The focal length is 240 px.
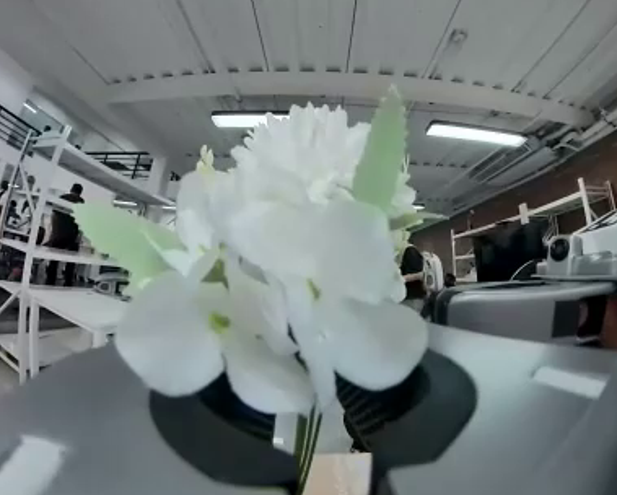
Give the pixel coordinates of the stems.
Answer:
(306,448)

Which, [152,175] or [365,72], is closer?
[365,72]

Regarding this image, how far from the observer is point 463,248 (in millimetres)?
4640

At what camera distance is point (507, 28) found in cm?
109.8

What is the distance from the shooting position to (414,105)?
223.9 centimetres

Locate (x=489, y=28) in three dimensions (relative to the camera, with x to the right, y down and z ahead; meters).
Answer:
(1.436, -1.595, 1.146)

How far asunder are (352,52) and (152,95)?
6.665 feet

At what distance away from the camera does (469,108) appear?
7.116 feet

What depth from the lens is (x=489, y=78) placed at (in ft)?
5.547

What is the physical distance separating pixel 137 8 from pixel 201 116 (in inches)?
63.53

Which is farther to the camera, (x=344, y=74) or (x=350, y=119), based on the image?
(x=350, y=119)

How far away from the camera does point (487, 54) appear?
1.405 meters

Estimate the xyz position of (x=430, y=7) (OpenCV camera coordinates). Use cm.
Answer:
(88.2, -161.9, 108.4)

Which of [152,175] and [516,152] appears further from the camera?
[152,175]

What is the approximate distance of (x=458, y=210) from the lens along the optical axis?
192.59 inches

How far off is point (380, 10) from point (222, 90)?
1.526 metres

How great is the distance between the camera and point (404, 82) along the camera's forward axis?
72.04 inches

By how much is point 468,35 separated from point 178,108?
3.191 m
